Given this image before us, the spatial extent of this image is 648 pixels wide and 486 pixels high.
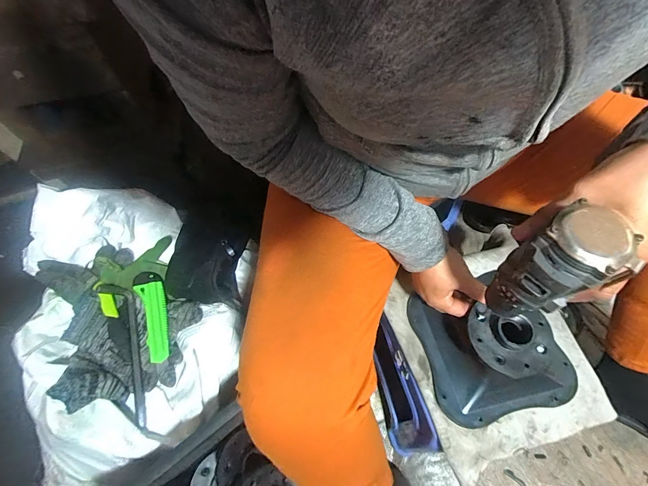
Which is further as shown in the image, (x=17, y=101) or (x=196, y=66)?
(x=17, y=101)

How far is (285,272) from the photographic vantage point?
33.7 centimetres

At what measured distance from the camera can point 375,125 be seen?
7.94 inches

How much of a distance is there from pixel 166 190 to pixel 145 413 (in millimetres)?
353

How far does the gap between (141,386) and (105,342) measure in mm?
90

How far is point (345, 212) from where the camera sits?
35.4cm

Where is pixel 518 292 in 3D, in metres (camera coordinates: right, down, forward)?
(0.157, 0.040, 0.264)

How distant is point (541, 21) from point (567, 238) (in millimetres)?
139

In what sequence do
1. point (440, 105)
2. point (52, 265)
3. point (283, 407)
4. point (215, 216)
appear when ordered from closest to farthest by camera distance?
1. point (440, 105)
2. point (283, 407)
3. point (52, 265)
4. point (215, 216)

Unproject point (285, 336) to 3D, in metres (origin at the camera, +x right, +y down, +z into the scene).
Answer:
(-0.036, 0.087, 0.305)

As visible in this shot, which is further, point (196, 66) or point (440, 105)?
point (196, 66)

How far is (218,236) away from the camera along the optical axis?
0.617m

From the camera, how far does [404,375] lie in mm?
464

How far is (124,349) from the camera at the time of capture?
505mm

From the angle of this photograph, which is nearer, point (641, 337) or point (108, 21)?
point (108, 21)

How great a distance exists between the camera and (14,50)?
1.274ft

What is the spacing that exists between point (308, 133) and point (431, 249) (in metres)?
0.181

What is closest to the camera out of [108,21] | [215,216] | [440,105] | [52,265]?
[440,105]

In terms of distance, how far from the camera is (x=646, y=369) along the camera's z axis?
0.514 m

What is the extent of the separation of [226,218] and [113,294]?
0.732 ft

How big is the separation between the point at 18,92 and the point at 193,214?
27.6 cm

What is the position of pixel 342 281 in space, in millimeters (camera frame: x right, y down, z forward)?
(19, 40, 341)

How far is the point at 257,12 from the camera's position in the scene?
16.1cm
